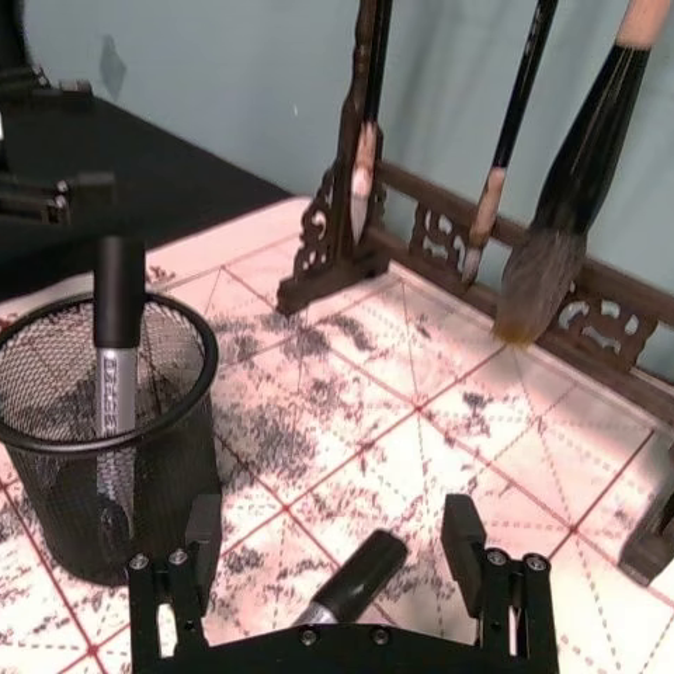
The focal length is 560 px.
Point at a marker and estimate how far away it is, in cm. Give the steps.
Position in the image: (351, 579)
Opposite edges: (335, 572), (371, 603)
Apparent size = √((371 − 335)² + (603 − 572)²) = 48 px
Physical size ≈ 1.9 cm
Depth = focal length × physical size / apparent size = 560 × 1.9 / 48 = 22.2 cm
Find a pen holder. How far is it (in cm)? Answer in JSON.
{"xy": [18, 435], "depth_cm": 17.8}
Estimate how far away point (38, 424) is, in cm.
24.8
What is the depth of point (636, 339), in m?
0.258
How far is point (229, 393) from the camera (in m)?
0.328
